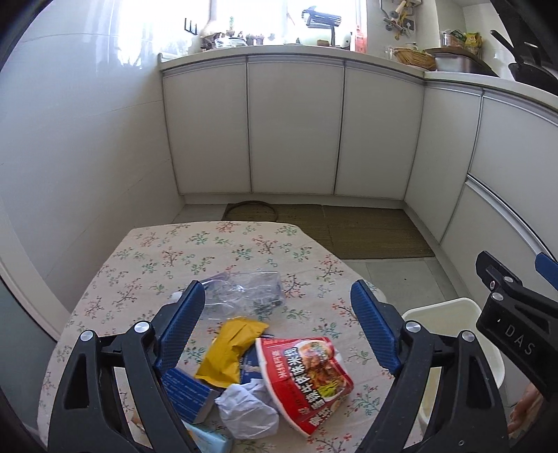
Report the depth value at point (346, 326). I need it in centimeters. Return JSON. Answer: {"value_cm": 29.3}
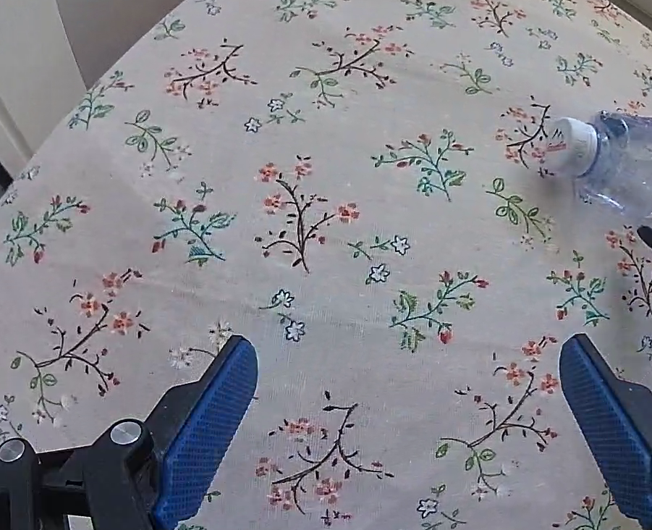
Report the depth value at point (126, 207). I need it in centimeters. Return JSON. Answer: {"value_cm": 20.1}
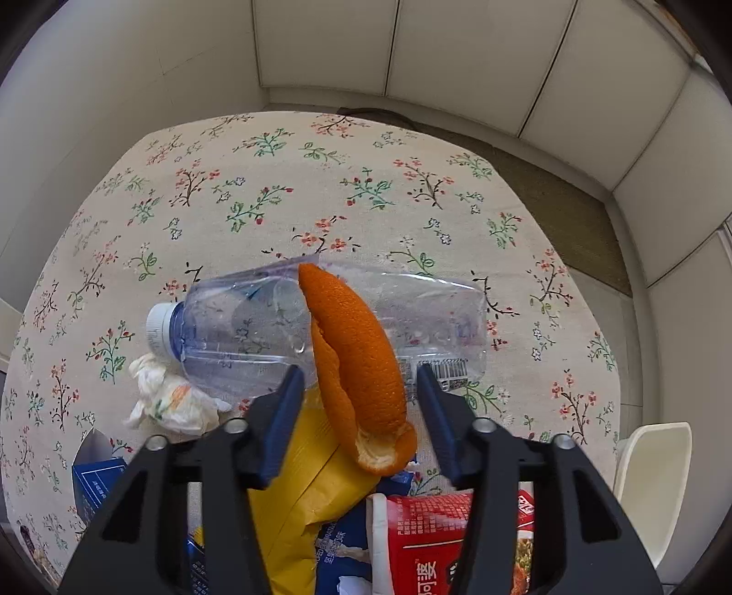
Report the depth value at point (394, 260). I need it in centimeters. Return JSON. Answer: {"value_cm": 18.1}
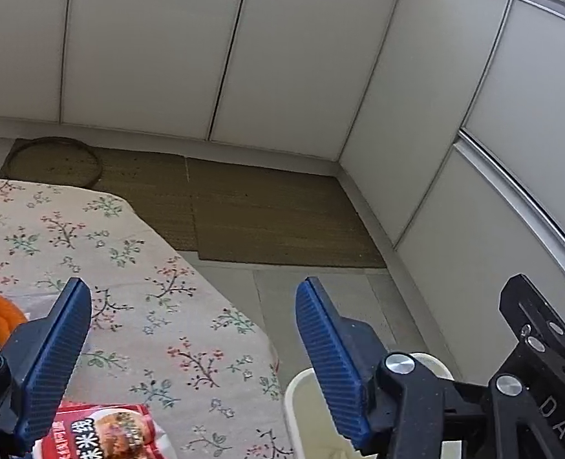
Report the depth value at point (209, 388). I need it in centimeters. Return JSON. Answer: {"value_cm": 33.7}
